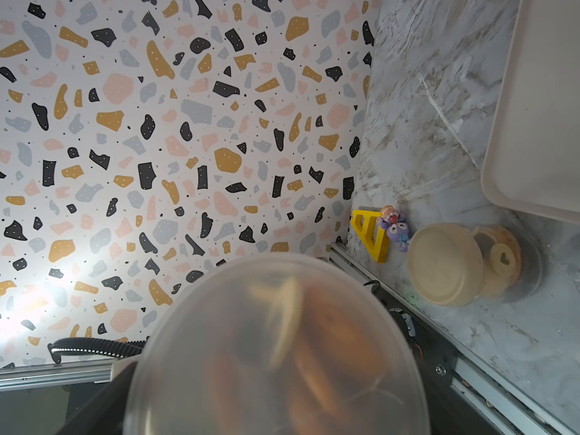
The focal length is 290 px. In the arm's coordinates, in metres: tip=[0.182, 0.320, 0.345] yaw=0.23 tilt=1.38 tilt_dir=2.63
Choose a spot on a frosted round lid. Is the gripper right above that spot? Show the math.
Frosted round lid: at (242, 408)
Spot straight below the gripper: right of the picture
Error right in the picture ≈ 0.011 m, ignoring height (the point only appears left of the landing spot because of the viewpoint)
Error up in the picture ≈ -0.005 m
Picture right, in the arm's axes = (cos(yaw), sin(yaw)) = (cos(0.23), sin(0.23)) = (0.974, 0.228)
Picture up, in the arm's axes = (-sin(yaw), cos(yaw)) = (-0.228, 0.974)
Move = error right × picture right + error up × picture up = 0.011 × (0.974, 0.228) + (-0.005) × (-0.228, 0.974) = (0.012, -0.002) m
Goal = tip + move = (0.182, 0.320) + (0.012, -0.002) = (0.194, 0.318) m
Distance to move = √(0.012² + (-0.002)²) = 0.012 m
Lined up (within 0.02 m)? 0.012 < 0.02, so yes
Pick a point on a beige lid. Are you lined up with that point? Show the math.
Beige lid: at (445, 262)
Spot straight below the gripper: right of the picture
Error right in the picture ≈ -0.139 m
Error up in the picture ≈ 0.056 m
Picture right, in the arm's axes = (cos(yaw), sin(yaw)) = (cos(0.23), sin(0.23)) = (0.974, 0.228)
Picture up, in the arm's axes = (-sin(yaw), cos(yaw)) = (-0.228, 0.974)
Move = error right × picture right + error up × picture up = -0.139 × (0.974, 0.228) + 0.056 × (-0.228, 0.974) = (-0.148, 0.023) m
Goal = tip + move = (0.182, 0.320) + (-0.148, 0.023) = (0.034, 0.343) m
Distance to move = √((-0.148)² + 0.023²) = 0.150 m
Lined up (within 0.02 m)? 0.150 ≥ 0.02, so no
